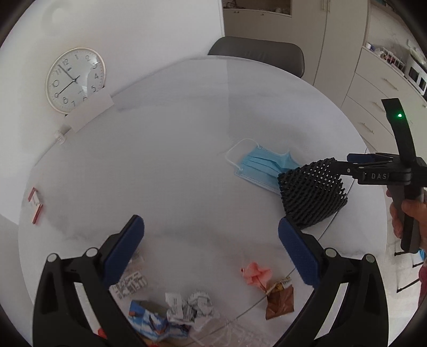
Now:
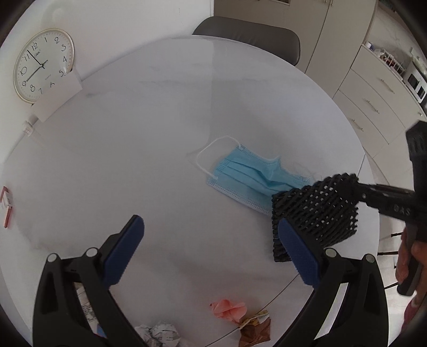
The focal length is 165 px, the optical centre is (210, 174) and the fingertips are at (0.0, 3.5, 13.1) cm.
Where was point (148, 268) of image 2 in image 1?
[185, 243]
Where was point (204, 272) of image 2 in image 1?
[235, 243]
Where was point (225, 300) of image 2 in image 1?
[254, 264]
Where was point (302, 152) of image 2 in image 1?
[309, 147]
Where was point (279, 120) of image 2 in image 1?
[289, 124]
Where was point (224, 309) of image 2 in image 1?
[253, 274]
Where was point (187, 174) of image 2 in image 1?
[219, 168]
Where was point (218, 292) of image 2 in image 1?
[248, 259]
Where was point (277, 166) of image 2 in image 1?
[288, 157]
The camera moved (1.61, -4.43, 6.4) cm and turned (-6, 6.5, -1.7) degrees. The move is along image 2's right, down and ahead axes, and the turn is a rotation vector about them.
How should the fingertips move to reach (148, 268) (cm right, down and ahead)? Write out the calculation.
Match in image 1: (185, 243)
Lens distortion: too large to triangulate
Estimated depth: about 18.0 cm
Right of the camera: about -8.1 cm
Down from the camera: about 12.5 cm
Offset = (right, down, depth) - fingertips = (-8.1, 12.5, 18.0) - (0.0, 3.5, 13.1) = (-8.1, 9.0, 4.9) cm
Would closing now pinch that exact spot? no
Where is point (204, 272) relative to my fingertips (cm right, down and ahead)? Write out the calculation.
Match in image 1: (235, 243)
Lens distortion: too large to triangulate
Estimated depth: about 18.2 cm
Right of the camera: about -0.7 cm
Down from the camera: about 12.5 cm
Offset = (right, down, depth) - fingertips = (-0.7, 12.5, 18.2) - (0.0, 3.5, 13.1) = (-0.7, 9.0, 5.1) cm
Would closing now pinch that exact spot? no
